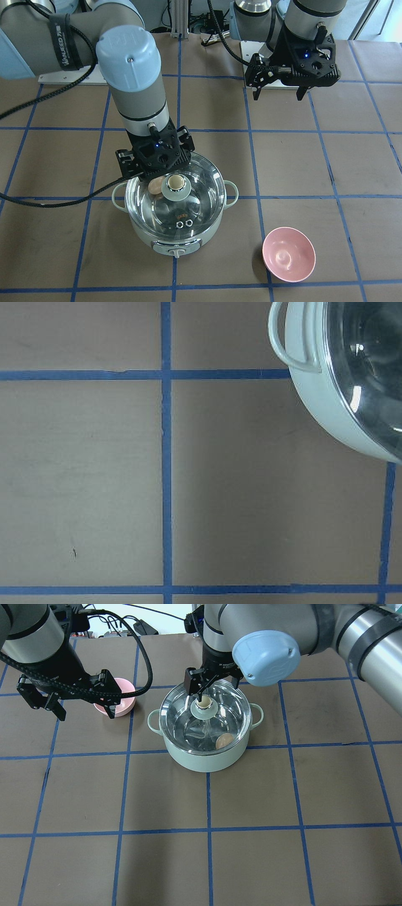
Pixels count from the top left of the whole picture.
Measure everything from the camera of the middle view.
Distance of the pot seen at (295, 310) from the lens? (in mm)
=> The depth is 378 millimeters.
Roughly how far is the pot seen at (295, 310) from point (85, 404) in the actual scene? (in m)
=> About 0.228 meters, straight-line.
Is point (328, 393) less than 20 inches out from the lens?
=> yes
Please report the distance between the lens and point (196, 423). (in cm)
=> It's roughly 47.5 centimeters from the lens.
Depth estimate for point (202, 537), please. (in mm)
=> It's about 495 millimeters away.
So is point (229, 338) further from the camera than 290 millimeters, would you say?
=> yes
